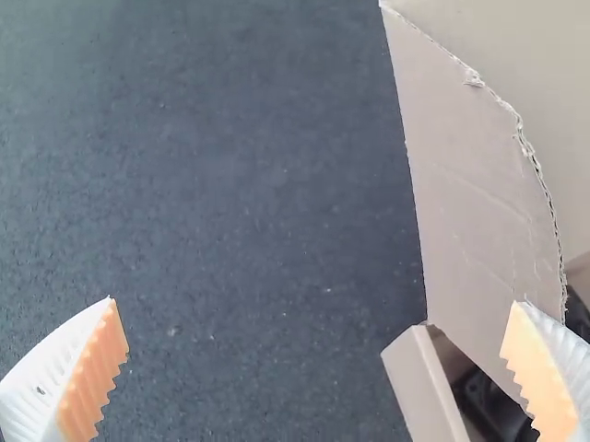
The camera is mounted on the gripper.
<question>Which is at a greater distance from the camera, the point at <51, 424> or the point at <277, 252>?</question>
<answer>point at <277, 252></answer>
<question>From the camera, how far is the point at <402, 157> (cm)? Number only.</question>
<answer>32.7</answer>
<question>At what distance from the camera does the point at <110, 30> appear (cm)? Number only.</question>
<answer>36.2</answer>
